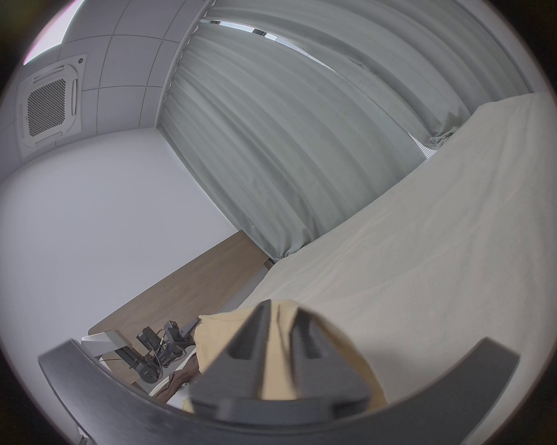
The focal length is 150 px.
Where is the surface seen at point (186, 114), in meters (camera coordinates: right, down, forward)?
(-0.997, -1.173, 1.249)

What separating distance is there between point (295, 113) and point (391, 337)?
3.621ft

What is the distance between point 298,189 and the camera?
3.558 feet

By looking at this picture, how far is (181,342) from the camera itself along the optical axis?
11.58 inches

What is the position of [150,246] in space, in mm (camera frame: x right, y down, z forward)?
(-974, 181, 920)

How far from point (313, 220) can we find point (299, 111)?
759 millimetres

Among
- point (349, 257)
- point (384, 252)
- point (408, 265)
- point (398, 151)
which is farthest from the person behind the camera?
point (398, 151)

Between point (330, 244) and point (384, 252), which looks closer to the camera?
point (384, 252)

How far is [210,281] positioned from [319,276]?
2.767 feet

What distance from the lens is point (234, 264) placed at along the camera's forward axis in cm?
121.7

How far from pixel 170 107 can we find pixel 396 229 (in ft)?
8.025

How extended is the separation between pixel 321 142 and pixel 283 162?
289mm

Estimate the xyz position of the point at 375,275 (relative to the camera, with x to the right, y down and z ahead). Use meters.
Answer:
(0.231, 0.124, 0.310)

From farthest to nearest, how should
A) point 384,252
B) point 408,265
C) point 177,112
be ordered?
point 177,112 > point 384,252 > point 408,265

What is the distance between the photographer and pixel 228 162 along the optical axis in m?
1.251

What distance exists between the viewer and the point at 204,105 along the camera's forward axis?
1089mm

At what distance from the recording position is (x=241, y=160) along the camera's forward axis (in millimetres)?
1184

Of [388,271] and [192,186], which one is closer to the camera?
[388,271]

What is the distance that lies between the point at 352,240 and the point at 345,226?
10.08 inches

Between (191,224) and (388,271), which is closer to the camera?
(388,271)

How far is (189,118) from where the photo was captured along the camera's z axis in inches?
49.09

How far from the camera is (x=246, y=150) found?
1091 mm

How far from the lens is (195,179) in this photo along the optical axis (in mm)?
1506
